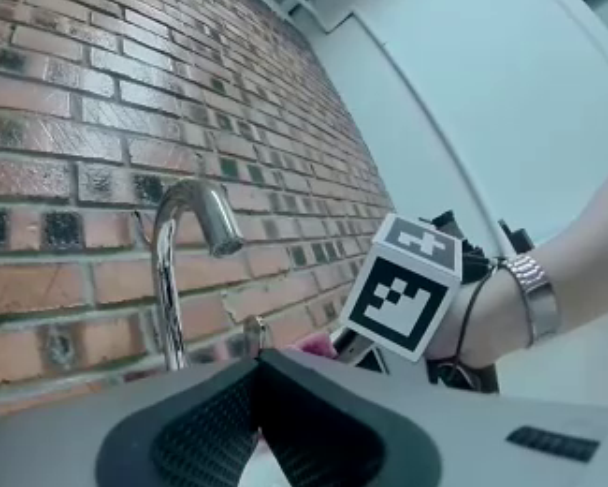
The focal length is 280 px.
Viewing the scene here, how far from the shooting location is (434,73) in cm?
130.8

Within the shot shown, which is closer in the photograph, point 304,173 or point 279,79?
point 304,173

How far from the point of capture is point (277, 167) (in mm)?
648

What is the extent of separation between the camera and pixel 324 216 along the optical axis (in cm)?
75.6

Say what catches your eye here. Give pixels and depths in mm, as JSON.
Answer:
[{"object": "faucet", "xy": [197, 203], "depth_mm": 170}]

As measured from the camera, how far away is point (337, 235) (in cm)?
78.3

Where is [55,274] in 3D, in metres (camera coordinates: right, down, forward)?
(-0.246, 0.037, 0.216)

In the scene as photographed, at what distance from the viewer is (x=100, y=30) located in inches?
13.08

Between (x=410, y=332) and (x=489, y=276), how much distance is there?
0.07 metres

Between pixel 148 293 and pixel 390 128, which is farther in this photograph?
pixel 390 128

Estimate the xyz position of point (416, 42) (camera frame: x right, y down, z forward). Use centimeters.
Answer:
(66.4, -108.9, 132.4)

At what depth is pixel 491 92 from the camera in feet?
3.89

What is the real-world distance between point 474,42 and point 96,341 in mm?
1846

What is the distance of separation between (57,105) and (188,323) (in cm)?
33.7

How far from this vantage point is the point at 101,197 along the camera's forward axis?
282 millimetres

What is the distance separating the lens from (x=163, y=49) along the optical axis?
0.46m

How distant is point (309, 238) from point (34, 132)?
1.808ft

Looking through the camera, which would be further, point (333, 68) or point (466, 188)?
point (333, 68)
